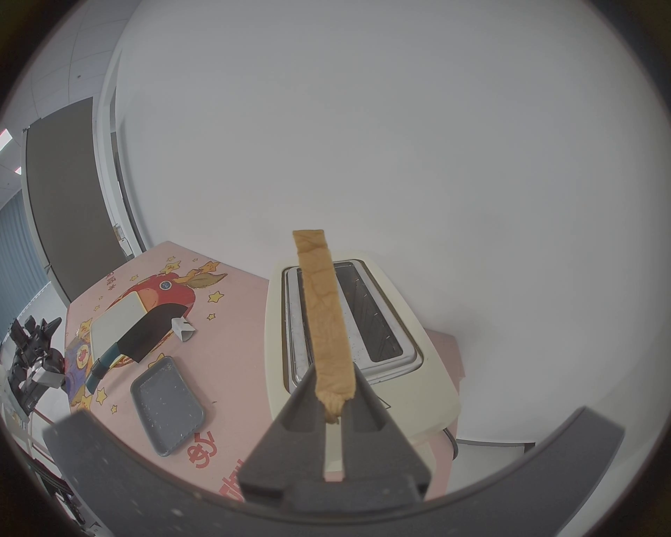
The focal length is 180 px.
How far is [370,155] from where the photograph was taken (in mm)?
212

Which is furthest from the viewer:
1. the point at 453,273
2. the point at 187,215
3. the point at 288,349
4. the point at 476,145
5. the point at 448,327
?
the point at 187,215

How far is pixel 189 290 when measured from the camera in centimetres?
40.4

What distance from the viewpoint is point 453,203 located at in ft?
0.670

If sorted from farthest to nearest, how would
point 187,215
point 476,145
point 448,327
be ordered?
point 187,215, point 448,327, point 476,145

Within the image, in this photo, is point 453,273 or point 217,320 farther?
point 217,320

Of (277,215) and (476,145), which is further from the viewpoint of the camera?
(277,215)

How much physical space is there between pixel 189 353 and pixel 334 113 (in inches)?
17.93

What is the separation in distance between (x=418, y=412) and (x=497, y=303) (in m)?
0.271

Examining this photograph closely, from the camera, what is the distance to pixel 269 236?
0.363 m

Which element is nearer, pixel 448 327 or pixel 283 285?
pixel 283 285

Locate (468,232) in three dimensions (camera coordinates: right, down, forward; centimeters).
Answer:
(18.3, -4.9, 21.3)

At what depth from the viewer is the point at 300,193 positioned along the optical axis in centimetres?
28.3

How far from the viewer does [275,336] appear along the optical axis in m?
0.137

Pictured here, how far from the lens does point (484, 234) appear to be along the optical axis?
204 millimetres

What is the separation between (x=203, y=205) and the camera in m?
0.428

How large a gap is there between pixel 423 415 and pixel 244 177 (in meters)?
0.424

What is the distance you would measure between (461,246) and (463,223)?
0.115 ft

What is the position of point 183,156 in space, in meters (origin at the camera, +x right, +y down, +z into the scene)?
(-0.432, -0.319, 0.371)

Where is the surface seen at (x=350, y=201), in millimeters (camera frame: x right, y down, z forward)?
(22, -97, 257)

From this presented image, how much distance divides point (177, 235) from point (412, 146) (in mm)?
889

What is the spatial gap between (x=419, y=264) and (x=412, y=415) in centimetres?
22.5

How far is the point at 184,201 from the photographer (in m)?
0.472
